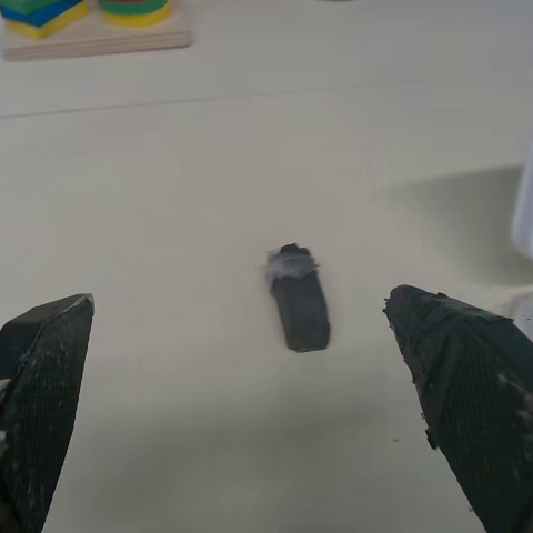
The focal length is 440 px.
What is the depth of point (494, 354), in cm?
6.7
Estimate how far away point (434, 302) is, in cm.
8.5
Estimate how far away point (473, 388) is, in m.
0.07
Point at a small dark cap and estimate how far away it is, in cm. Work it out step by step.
Position in the image: (300, 298)
Edge pixels: (284, 245), (312, 350)
Apparent size = sqrt((312 - 284)**2 + (350 - 245)**2) = 109 px
Real size ~ 4.2 cm
Depth = focal length * real size / apparent size = 440 * 4.2 / 109 = 17.0 cm
